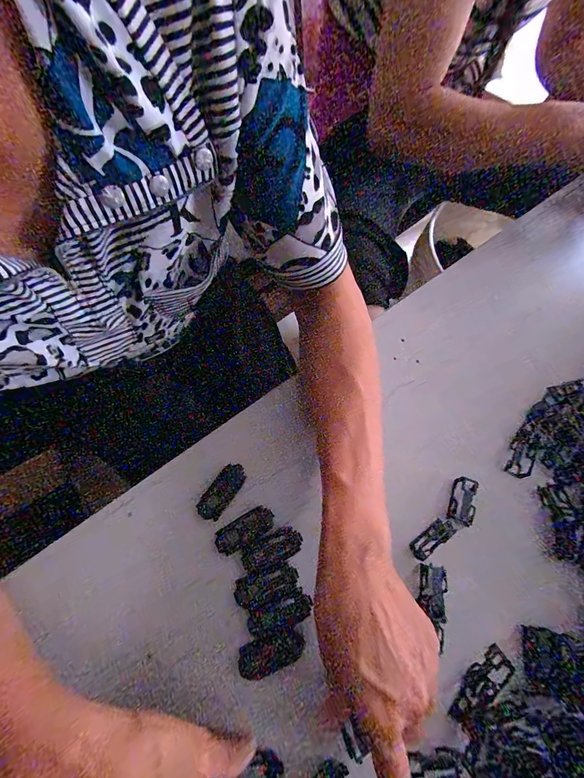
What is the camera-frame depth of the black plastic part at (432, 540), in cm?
29.6
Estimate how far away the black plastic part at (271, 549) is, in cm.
28.1
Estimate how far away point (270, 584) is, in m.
0.272
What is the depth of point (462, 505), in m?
0.297
